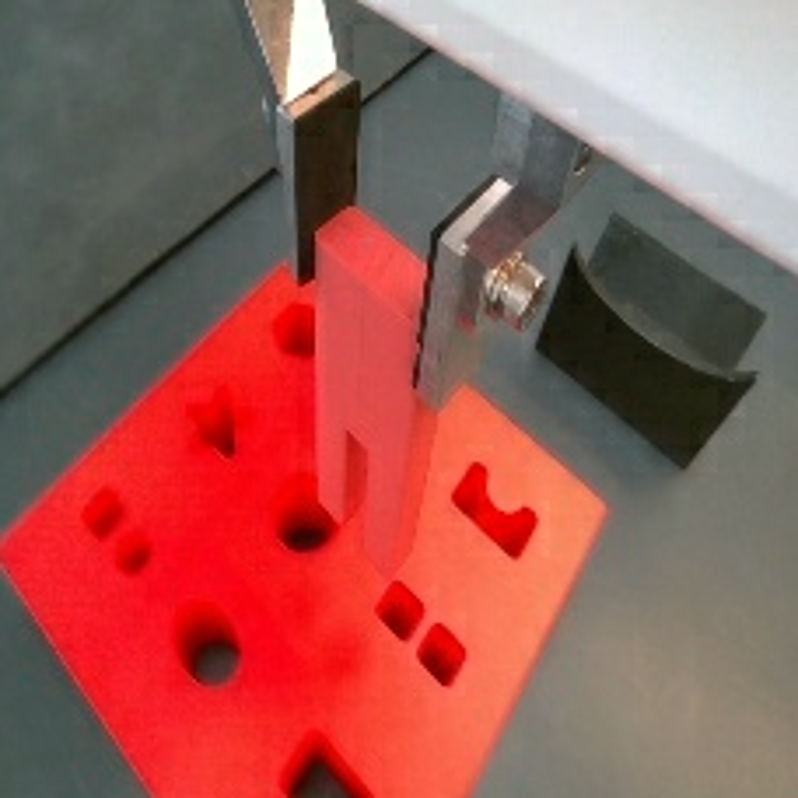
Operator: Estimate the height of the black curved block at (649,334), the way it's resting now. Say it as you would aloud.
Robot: six centimetres
